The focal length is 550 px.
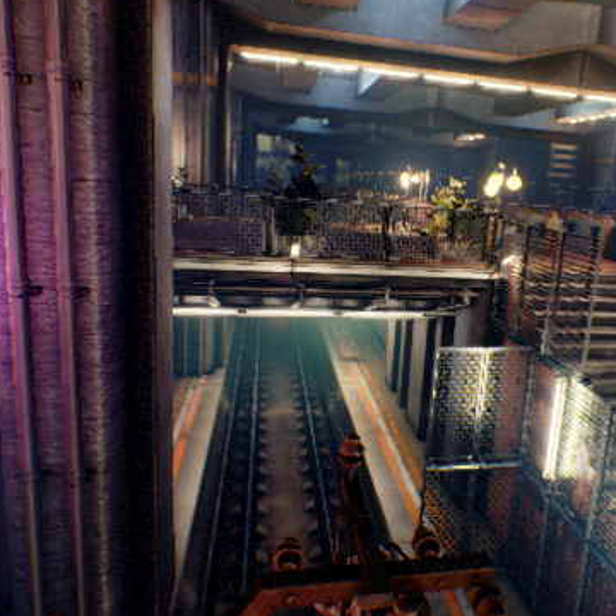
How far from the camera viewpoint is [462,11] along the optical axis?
1785 centimetres

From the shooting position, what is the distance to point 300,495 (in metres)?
16.5

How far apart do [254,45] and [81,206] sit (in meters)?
15.8

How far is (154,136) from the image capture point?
8.02 m

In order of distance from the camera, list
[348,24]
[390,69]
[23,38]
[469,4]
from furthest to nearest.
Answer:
[390,69]
[348,24]
[469,4]
[23,38]

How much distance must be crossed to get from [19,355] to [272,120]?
205ft

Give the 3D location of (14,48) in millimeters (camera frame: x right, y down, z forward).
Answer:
(-3207, -2928, 6704)

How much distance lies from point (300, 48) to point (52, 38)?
15899 millimetres

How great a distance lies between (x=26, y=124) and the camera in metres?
7.18

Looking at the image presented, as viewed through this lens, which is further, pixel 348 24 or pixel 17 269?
pixel 348 24

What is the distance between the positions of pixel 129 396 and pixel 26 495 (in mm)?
1717

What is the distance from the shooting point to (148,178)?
8.15m

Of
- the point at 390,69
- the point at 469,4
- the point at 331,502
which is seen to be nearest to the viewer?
the point at 331,502

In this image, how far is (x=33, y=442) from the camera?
7.77 meters

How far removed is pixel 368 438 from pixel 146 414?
9.74m

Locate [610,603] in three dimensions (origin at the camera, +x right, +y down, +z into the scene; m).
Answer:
(4.77, 4.65, 8.09)

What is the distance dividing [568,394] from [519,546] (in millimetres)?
3810

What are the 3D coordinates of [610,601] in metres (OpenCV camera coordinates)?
(4.53, 4.39, 7.69)

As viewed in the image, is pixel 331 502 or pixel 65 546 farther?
pixel 331 502

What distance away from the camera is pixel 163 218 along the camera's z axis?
8.84 meters

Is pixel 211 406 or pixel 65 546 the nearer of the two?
pixel 65 546

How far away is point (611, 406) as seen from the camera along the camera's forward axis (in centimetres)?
761

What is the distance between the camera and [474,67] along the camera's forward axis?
21.2 m
